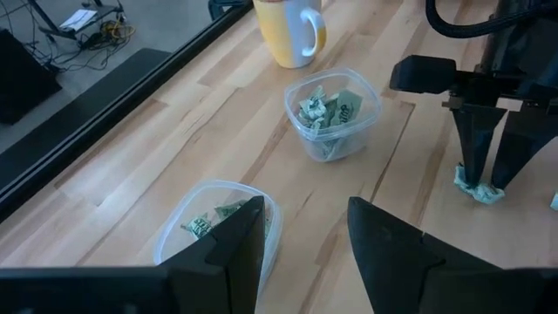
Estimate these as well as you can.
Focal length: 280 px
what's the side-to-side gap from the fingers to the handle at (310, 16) Right: 0.023 m.
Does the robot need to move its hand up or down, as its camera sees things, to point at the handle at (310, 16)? Up.
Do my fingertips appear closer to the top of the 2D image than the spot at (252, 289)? Yes.
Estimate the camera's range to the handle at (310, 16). About 0.331 m.
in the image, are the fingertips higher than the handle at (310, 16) No.
